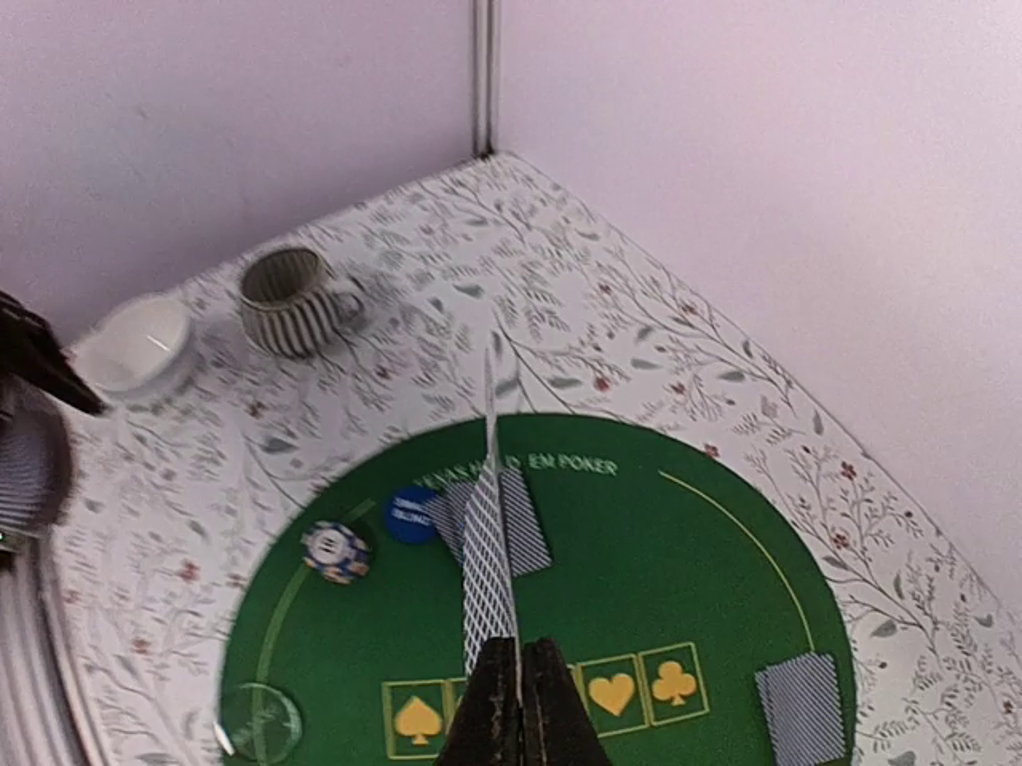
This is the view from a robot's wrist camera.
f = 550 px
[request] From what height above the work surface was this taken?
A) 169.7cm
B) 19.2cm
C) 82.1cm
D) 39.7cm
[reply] D
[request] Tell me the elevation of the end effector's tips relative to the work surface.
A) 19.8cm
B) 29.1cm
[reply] B
